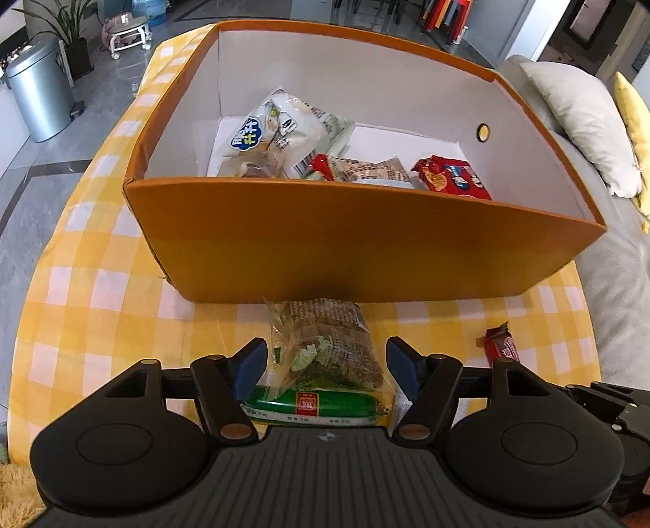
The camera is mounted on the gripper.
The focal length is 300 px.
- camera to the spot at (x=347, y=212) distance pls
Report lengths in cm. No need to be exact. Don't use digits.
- twelve centimetres
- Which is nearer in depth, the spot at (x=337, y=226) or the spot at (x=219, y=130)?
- the spot at (x=337, y=226)
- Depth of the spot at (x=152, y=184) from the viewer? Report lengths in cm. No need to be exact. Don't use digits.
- ten centimetres
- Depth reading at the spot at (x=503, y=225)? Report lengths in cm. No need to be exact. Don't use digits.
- fourteen centimetres
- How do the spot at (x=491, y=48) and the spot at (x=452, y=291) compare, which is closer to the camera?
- the spot at (x=452, y=291)
